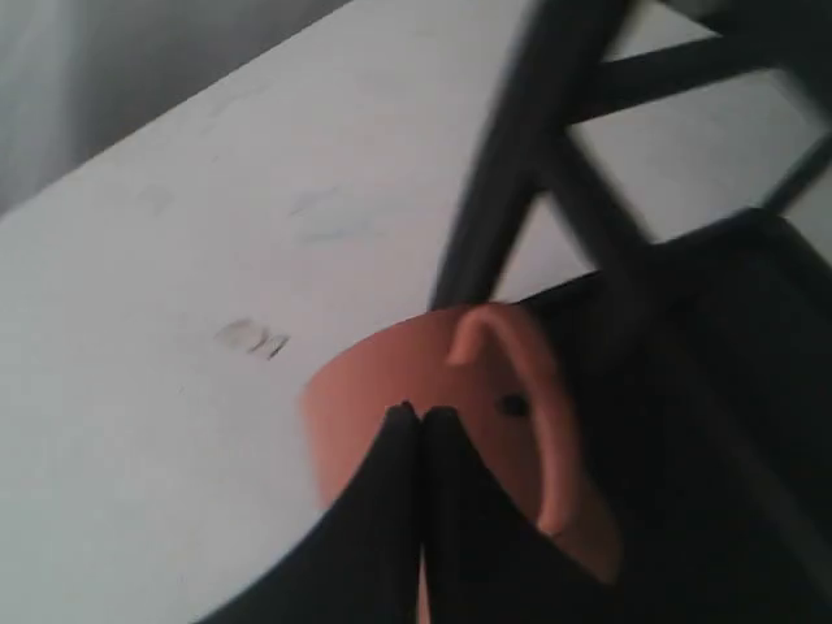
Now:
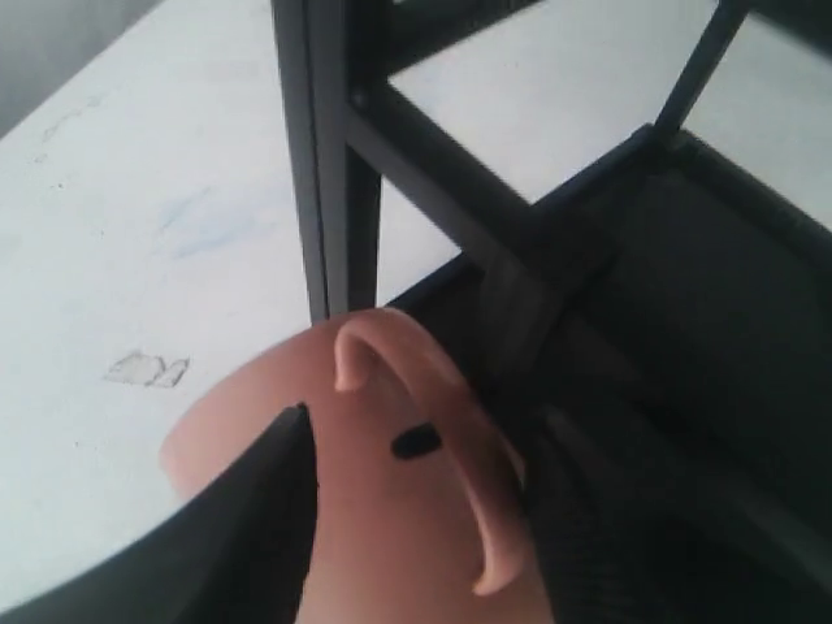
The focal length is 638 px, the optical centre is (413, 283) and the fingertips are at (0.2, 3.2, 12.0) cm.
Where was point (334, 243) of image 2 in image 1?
[479, 248]
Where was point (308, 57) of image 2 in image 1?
[525, 98]
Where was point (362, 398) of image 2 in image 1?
[469, 371]
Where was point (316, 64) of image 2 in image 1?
[530, 103]
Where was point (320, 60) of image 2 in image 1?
[534, 101]
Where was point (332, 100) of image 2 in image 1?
[530, 133]
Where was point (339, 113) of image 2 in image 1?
[532, 144]
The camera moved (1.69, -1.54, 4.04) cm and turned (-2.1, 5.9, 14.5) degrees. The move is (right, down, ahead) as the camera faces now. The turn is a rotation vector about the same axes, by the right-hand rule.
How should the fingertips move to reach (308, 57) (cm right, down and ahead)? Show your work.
Same point in image 1: (525, 98)
Lens distortion: small
Corrected for the turn = (525, 98) rotated by (2.1, -5.9, -14.5) degrees = (407, 60)
Disparity in x = 407 - 308 = 99 px
Pixels from centre = 407 - 413 = -6 px
Depth = (focal length · move right - pixels from centre · move ahead) / disparity = (638 · 1.69 - (-6) · 4.04) / 99 = (1078.22 - (-24.24)) / 99 = 1102.46 / 99 = 11.1 cm
Right of the camera = (x - centre x) · depth / focal length = (308 - 413) · 11.1 / 638 = -1.8 cm
Down from the camera = (y - centre y) · depth / focal length = (57 - 283) · 11.1 / 638 = -3.9 cm
From the fingertips = (right, down, depth) - fingertips = (-1.8, -3.9, 11.1) - (0.2, 3.2, 12.0) = (-2.0, -7.1, -0.9) cm
Between the fingers? no
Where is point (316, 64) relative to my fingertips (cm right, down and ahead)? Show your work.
Same point in image 1: (530, 103)
Lens distortion: small
Corrected for the turn = (530, 103) rotated by (2.1, -5.9, -14.5) degrees = (413, 64)
Disparity in x = 413 - 316 = 97 px
Pixels from centre = 413 - 413 = 0 px
Depth = (focal length · move right - pixels from centre · move ahead) / disparity = (638 · 1.69 - 0 · 4.04) / 97 = (1078.22 - 0) / 97 = 1078.22 / 97 = 11.1 cm
Right of the camera = (x - centre x) · depth / focal length = (316 - 413) · 11.1 / 638 = -1.7 cm
Down from the camera = (y - centre y) · depth / focal length = (64 - 283) · 11.1 / 638 = -3.8 cm
From the fingertips = (right, down, depth) - fingertips = (-1.7, -3.8, 11.1) - (0.2, 3.2, 12.0) = (-1.9, -7.0, -0.9) cm
Between the fingers? no
